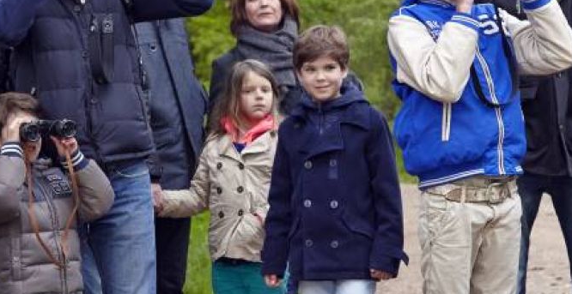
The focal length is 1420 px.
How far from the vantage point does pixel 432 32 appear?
5.12 metres

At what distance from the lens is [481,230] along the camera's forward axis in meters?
5.07

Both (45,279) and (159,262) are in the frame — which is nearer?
(45,279)

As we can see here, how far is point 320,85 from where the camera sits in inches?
227

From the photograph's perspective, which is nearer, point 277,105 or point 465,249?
point 465,249

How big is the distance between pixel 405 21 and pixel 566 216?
1.22 metres

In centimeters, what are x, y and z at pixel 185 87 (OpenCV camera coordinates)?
(-47, -28, 665)

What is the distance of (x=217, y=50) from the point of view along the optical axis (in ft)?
85.0

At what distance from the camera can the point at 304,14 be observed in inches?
988

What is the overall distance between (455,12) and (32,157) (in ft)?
5.21

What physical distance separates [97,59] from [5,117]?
1.33ft

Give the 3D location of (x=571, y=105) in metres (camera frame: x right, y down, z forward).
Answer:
(1.15, -0.17, 5.75)

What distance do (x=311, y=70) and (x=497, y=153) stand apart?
3.43 ft

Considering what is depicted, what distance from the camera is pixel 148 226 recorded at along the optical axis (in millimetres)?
5303

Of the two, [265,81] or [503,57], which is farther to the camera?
[265,81]

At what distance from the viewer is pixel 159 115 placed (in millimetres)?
6521

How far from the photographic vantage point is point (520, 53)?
5.21 m

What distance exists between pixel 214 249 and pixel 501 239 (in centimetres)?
161

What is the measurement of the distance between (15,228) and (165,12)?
105 cm

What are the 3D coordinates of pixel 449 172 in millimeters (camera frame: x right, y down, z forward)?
(577, 91, 5034)

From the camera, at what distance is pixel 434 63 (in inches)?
194
